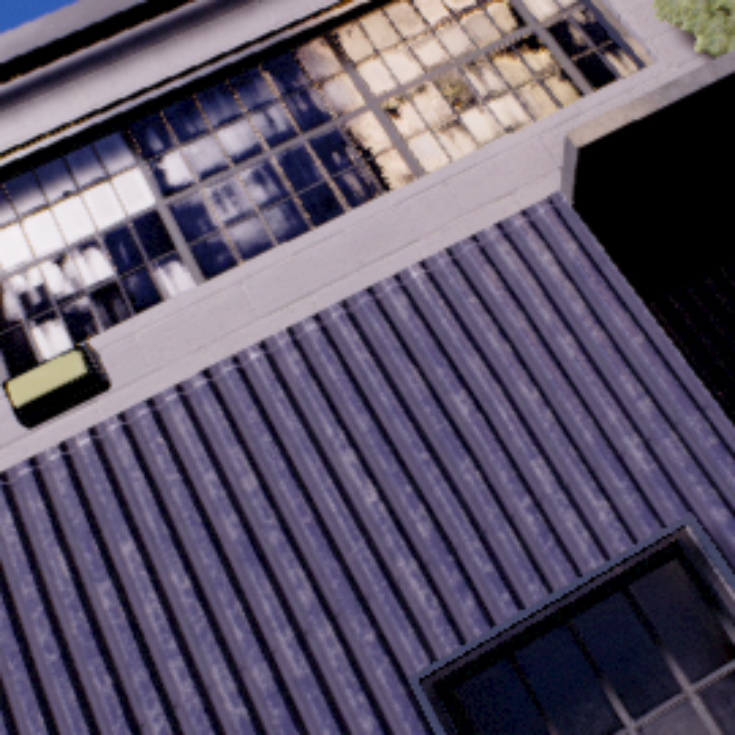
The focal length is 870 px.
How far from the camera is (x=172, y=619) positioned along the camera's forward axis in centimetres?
431

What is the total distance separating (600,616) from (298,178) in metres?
3.15

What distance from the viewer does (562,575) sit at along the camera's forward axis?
409 cm

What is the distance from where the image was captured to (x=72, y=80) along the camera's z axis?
588cm

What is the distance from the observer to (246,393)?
4763 millimetres

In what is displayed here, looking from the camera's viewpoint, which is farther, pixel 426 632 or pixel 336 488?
pixel 336 488

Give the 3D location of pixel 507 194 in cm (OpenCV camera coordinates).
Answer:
(84, -99, 505)

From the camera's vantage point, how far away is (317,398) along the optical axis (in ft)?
15.4

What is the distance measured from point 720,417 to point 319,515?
2.11 meters

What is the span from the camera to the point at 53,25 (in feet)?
19.3

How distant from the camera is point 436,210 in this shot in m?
5.07

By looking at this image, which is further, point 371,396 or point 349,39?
point 349,39

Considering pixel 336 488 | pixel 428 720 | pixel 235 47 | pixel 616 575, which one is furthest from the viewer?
pixel 235 47

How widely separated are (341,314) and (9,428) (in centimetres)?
186

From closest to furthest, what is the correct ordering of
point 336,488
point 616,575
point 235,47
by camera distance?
point 616,575
point 336,488
point 235,47

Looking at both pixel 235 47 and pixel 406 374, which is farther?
pixel 235 47

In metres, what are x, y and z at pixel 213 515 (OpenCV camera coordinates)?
(-0.75, 0.76, 4.50)

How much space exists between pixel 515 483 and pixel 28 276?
3.17 metres

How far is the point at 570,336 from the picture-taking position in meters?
4.62

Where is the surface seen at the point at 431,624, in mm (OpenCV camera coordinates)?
(320, 1237, 4099)

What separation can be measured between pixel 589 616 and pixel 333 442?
5.15ft

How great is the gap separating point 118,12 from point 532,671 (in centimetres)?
476

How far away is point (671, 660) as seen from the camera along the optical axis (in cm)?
399
